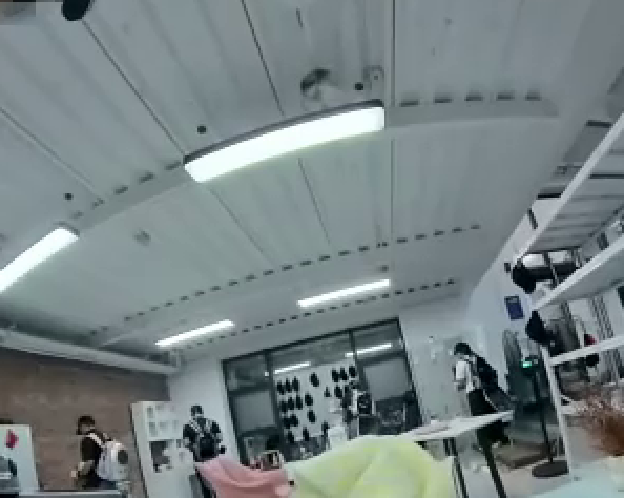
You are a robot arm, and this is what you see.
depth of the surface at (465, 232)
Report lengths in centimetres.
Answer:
375.0
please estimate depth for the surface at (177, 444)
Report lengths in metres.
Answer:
4.517
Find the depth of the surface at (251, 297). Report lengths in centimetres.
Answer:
419.5
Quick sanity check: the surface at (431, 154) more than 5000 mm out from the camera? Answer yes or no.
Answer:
No.
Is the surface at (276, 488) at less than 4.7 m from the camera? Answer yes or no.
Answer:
Yes.
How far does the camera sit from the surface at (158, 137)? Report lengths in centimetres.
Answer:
221.2
